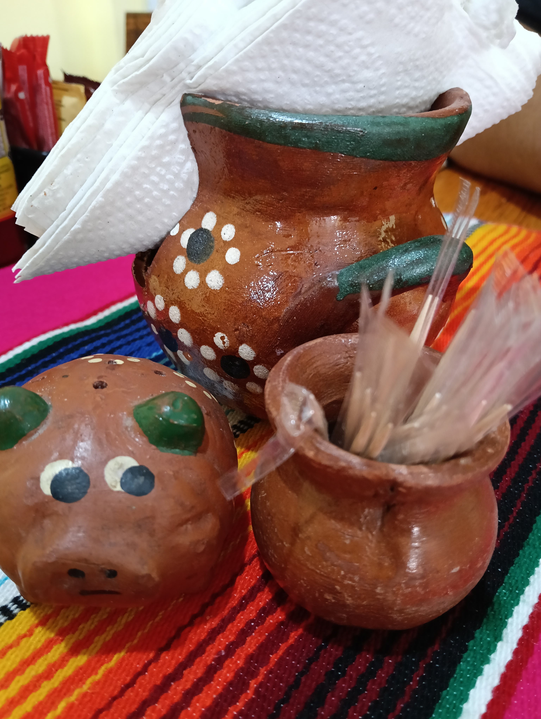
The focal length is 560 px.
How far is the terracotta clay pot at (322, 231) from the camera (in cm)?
19.5
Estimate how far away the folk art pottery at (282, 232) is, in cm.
19.5
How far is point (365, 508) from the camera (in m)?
0.111
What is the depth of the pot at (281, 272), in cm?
19.5
